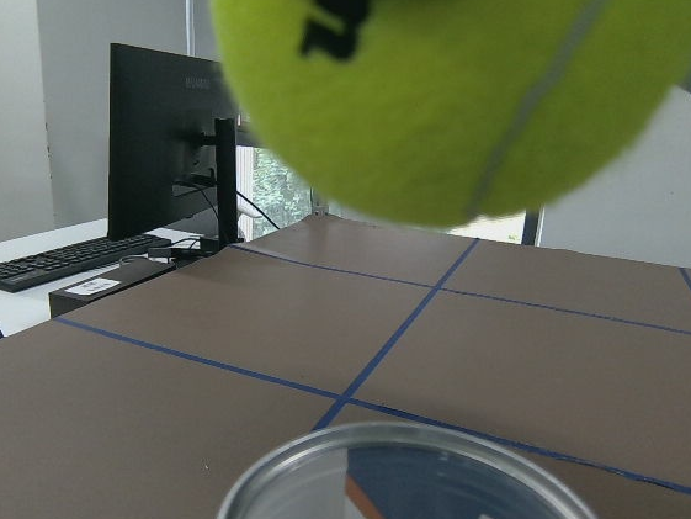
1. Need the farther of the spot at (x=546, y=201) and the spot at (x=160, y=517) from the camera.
the spot at (x=160, y=517)
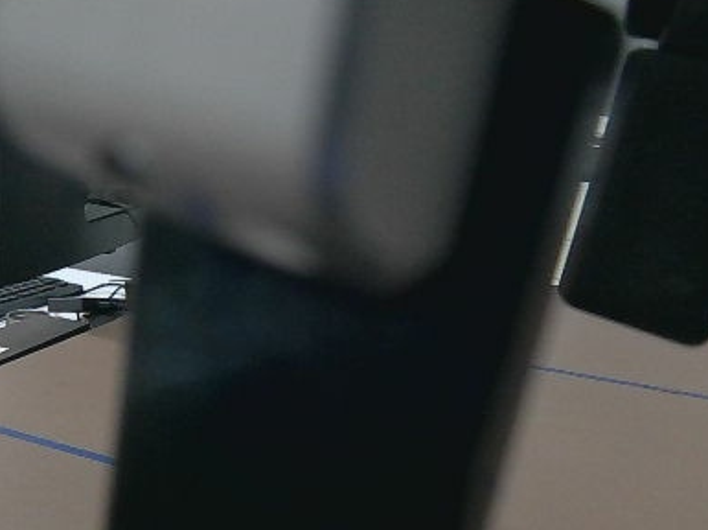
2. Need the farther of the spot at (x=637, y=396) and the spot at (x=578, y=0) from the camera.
the spot at (x=637, y=396)
